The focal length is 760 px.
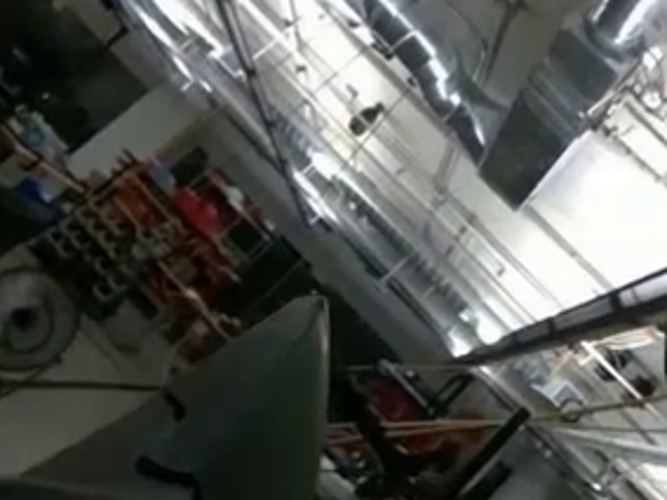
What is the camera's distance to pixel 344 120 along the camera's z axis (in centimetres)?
536.7

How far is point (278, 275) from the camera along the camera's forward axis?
551.4 centimetres

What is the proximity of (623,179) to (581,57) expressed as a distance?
0.90m

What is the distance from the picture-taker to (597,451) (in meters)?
4.79

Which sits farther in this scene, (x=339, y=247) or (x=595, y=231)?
(x=339, y=247)

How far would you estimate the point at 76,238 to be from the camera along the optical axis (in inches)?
206.37

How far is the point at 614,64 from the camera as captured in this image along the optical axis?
251.3 centimetres

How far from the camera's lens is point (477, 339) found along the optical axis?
537.3 cm

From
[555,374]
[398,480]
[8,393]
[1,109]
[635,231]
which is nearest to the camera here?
[398,480]

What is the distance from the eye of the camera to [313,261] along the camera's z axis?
18.656ft

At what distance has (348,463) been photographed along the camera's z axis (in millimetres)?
1505

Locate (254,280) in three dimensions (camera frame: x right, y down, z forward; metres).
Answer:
(-0.527, 0.206, 5.475)

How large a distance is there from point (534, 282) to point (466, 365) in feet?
2.36

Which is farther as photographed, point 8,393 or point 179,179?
point 179,179

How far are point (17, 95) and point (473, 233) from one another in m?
2.97

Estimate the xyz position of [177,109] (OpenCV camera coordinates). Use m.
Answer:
(-1.063, -0.985, 5.427)

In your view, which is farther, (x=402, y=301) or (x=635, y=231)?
(x=402, y=301)

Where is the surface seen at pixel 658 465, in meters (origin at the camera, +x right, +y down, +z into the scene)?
(2.064, 1.376, 4.674)

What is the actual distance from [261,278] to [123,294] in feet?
3.00

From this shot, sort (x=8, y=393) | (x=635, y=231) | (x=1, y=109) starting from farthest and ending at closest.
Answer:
(x=1, y=109) → (x=8, y=393) → (x=635, y=231)

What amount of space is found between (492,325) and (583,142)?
219.3cm

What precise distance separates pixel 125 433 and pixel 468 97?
3.96 meters

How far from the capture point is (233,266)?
5.45 meters
